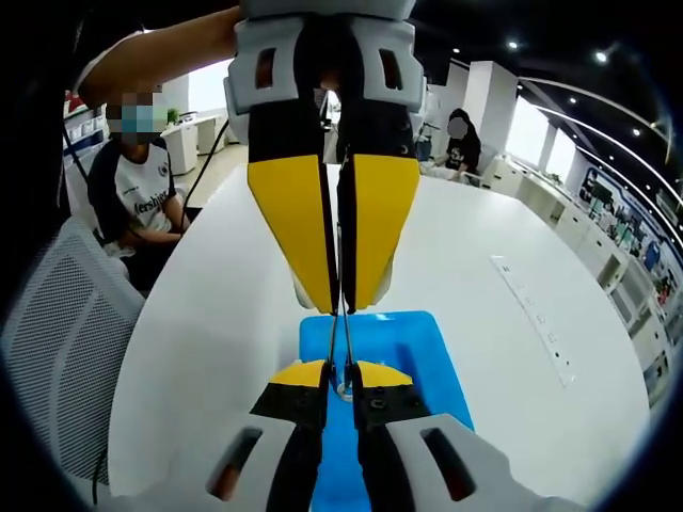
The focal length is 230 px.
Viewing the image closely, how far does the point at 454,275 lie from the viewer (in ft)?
1.075

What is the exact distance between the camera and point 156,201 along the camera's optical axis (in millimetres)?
558

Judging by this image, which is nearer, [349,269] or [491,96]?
[349,269]

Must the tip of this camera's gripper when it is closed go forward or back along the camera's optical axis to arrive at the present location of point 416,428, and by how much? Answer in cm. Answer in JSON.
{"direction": "back", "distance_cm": 7.4}

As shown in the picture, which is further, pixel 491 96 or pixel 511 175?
pixel 491 96

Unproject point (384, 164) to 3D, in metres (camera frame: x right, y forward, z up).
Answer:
(0.012, 0.062, 0.028)

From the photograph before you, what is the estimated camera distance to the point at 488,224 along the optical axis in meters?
0.501

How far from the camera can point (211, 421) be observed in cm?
13.5

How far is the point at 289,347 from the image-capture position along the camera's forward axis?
21.1 centimetres

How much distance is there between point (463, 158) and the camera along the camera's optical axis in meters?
1.749

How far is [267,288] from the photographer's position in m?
0.265

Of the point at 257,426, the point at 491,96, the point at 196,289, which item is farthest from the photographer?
the point at 491,96

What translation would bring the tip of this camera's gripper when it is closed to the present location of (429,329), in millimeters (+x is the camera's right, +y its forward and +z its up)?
(75, 66, -1)

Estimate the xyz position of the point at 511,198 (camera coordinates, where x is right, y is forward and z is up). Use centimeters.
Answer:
(75.2, 78.1, 27.8)

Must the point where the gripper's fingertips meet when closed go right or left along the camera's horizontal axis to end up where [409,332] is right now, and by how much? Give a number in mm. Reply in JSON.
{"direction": "right", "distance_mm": 60}

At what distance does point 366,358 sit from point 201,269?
0.247 metres

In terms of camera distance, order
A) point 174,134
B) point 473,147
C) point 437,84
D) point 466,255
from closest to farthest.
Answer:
1. point 466,255
2. point 437,84
3. point 473,147
4. point 174,134

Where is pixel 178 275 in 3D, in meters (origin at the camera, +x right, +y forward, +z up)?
(-0.232, 0.255, -0.021)

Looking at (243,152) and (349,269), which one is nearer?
(349,269)

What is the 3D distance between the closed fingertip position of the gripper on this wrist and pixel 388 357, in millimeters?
102

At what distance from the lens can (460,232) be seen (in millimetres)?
441

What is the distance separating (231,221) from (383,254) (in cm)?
37.9

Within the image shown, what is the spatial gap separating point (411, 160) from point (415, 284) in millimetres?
261

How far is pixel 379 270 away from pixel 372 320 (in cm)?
13.4

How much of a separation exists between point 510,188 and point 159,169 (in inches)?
136.41

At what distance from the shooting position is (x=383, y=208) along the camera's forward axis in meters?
0.063

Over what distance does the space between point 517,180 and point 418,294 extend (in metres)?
3.063
